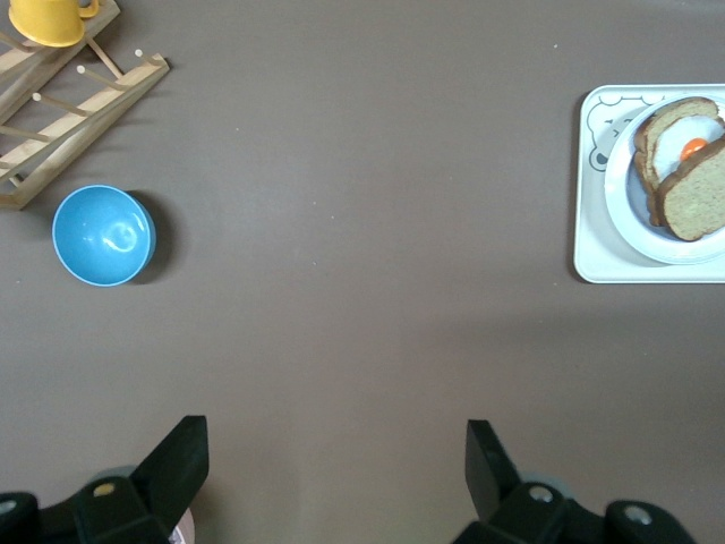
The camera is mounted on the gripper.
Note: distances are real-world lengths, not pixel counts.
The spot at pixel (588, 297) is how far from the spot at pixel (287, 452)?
498 millimeters
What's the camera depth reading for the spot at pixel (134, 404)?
662 millimeters
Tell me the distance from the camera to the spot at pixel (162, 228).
631 millimeters
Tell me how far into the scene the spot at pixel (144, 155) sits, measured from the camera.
621 millimeters
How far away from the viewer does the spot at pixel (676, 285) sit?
620 millimeters
